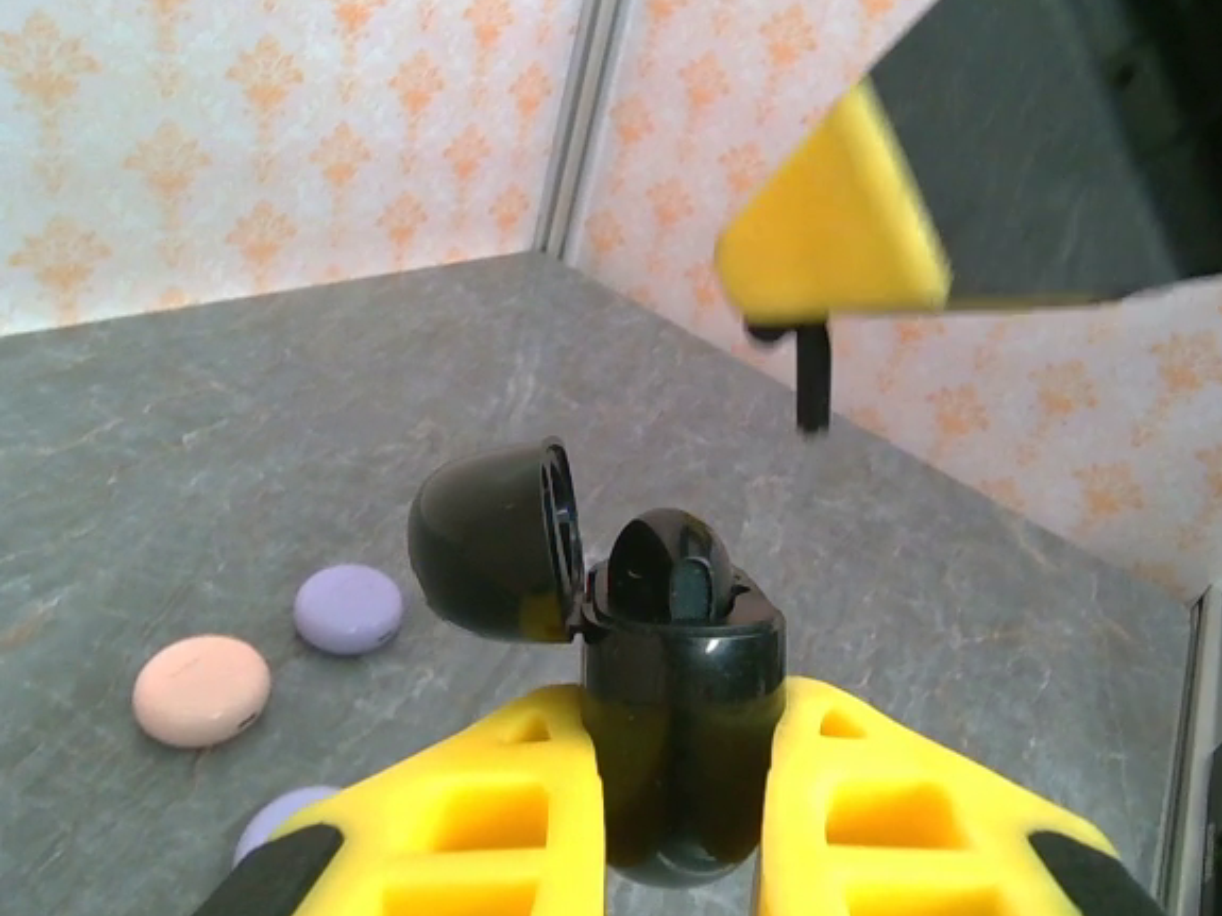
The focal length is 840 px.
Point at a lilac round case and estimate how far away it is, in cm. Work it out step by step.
Location: (347, 608)
Endpoints: (294, 609), (402, 609)
Size in pixels = 402 − 294 = 108 px
True size ≈ 4.8 cm
Depth = focal length × true size ÷ size in pixels = 840 × 4.8 ÷ 108 = 37.3 cm
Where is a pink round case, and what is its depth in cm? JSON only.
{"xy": [205, 687], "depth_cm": 33.5}
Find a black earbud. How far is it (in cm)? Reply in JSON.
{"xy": [812, 381], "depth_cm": 15.7}
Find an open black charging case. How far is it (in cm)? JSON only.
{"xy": [681, 659], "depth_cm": 7.4}
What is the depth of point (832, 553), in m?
0.576
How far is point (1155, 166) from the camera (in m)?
0.125
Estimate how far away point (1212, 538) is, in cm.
67.4
